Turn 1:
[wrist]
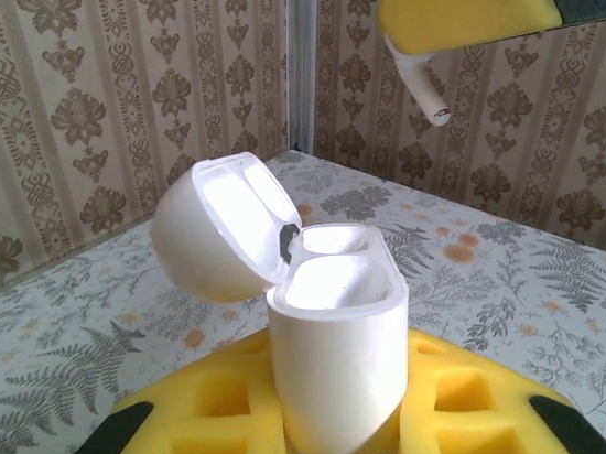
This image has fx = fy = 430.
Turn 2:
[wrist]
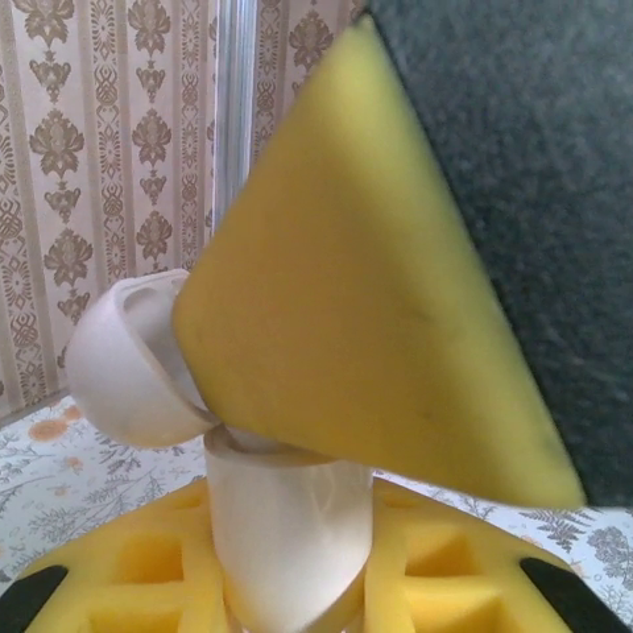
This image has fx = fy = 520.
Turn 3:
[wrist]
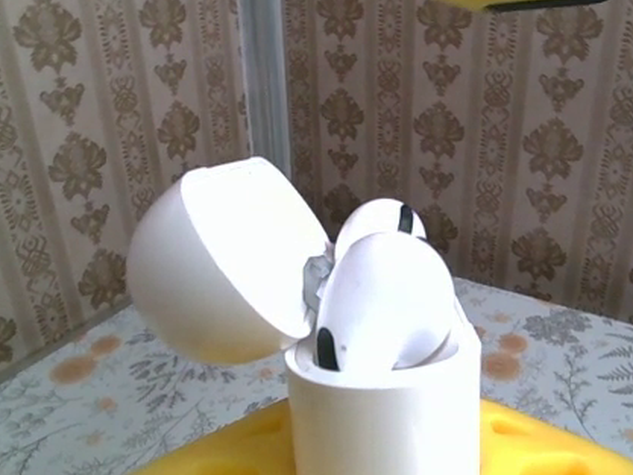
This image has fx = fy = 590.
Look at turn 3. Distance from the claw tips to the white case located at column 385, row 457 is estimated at 3.7 cm.
